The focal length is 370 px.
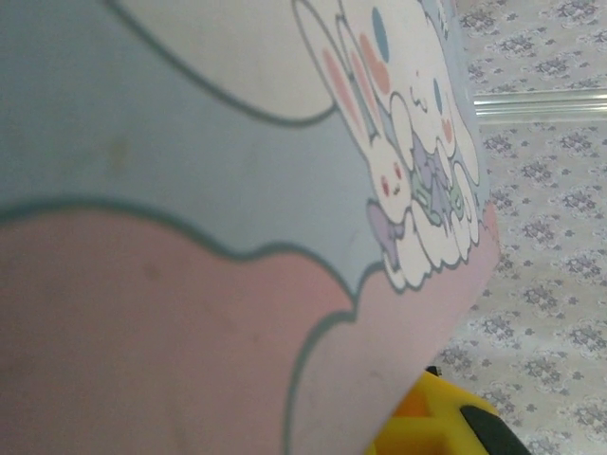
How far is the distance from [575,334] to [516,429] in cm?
17.7

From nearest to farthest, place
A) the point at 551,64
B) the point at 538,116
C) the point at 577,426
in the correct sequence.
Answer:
the point at 577,426 < the point at 551,64 < the point at 538,116

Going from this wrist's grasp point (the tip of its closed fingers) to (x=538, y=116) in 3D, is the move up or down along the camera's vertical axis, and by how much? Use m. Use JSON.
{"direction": "up", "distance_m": 0.248}

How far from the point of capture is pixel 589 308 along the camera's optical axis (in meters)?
0.59

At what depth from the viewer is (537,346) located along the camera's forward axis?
595mm

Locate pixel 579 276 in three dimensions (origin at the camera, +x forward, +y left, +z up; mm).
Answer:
(607, -449, -80)

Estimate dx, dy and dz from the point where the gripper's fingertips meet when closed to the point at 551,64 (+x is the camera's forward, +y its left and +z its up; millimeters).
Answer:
(530, -411, 312)

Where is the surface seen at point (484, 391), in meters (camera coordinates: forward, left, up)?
(0.597, -0.285, -0.264)

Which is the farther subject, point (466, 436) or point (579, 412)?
point (579, 412)

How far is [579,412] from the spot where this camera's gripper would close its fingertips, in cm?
65.8

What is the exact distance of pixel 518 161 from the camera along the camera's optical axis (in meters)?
0.69

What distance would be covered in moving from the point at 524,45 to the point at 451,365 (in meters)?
0.54

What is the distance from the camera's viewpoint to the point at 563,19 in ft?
1.78

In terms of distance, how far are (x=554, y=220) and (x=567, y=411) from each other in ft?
1.01

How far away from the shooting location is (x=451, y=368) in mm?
620

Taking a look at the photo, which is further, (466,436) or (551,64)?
(551,64)

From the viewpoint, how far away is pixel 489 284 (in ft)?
2.11

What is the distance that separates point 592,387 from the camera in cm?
55.7

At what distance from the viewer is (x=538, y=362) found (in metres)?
0.59

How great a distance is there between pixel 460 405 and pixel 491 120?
785mm

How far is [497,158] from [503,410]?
0.44 m

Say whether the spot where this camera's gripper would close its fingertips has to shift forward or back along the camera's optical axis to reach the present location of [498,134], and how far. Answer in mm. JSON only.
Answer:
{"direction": "forward", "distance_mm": 626}

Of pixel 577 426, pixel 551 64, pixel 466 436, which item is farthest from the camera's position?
pixel 551 64

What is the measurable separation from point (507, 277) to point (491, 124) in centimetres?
30.3

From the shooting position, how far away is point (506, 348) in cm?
60.7

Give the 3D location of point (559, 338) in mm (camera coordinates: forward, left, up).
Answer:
(590, -402, -178)
